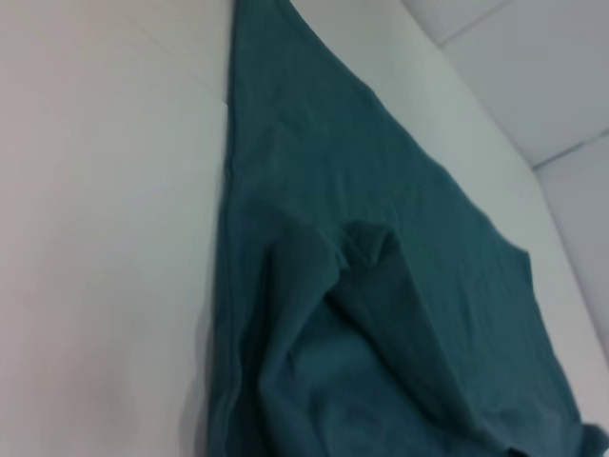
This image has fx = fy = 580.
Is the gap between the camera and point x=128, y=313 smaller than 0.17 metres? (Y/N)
N.
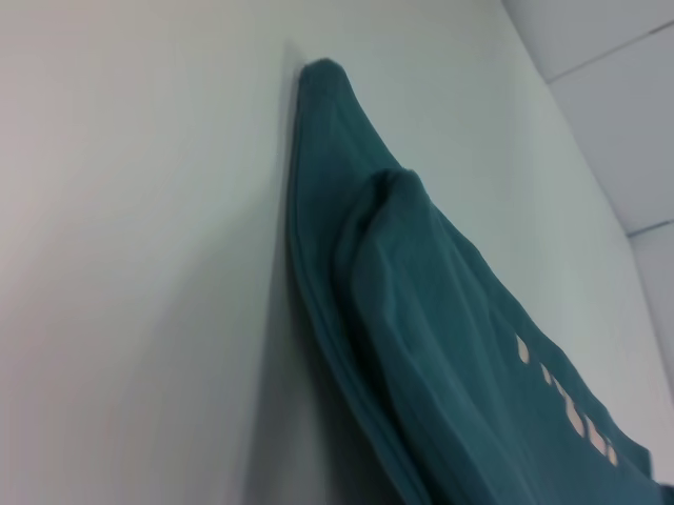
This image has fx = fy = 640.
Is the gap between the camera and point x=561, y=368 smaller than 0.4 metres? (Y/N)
N.
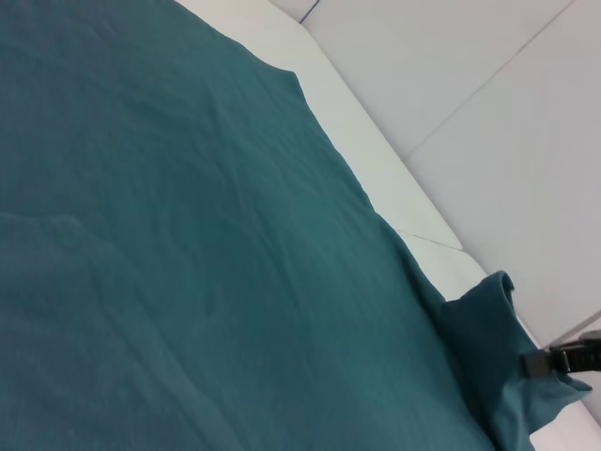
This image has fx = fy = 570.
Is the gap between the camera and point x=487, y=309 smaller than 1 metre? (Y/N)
Y.
